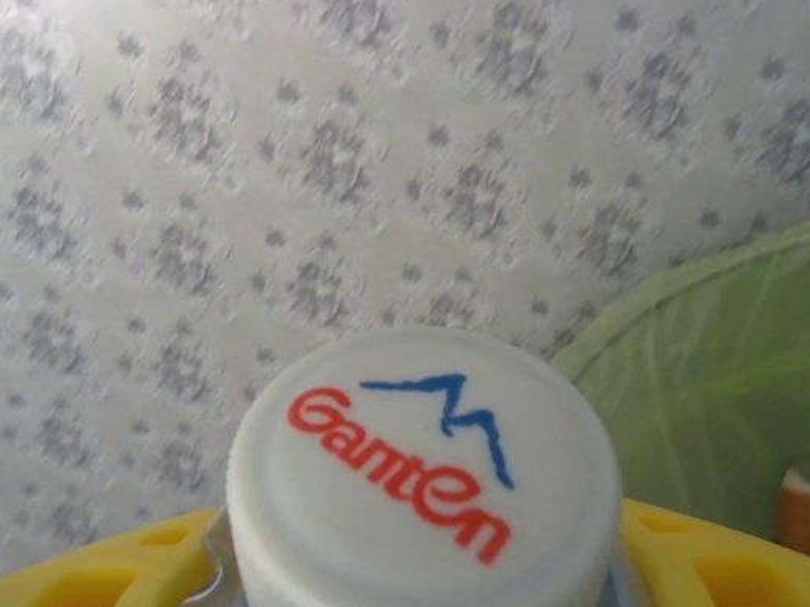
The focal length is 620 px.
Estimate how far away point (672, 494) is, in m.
0.340
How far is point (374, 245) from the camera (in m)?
0.379
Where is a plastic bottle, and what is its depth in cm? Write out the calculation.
Location: (424, 487)
Edges: (228, 503), (620, 503)
Span in the image = 620 - 228 = 392 px
True span ≈ 4.3 cm
Depth = focal length * true span / span in the image = 620 * 4.3 / 392 = 6.8 cm
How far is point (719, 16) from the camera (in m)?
0.320
